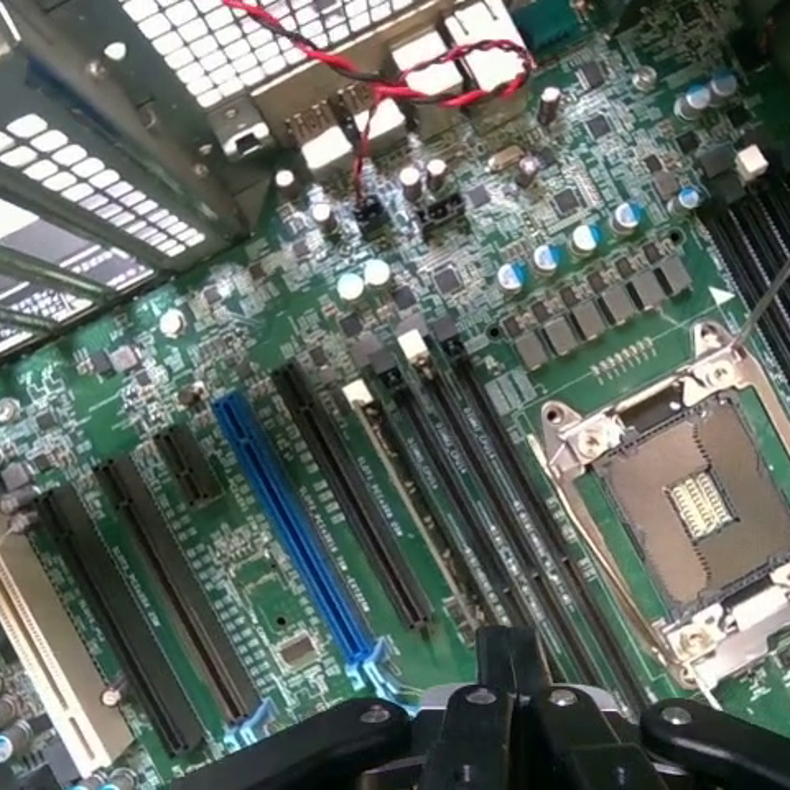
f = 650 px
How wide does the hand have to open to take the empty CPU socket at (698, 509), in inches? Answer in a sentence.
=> A gripper closing on the empty CPU socket at (698, 509) needs an opening of about 1.9 in.
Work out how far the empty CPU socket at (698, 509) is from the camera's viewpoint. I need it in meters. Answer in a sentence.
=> The empty CPU socket at (698, 509) is at a depth of 0.209 m.
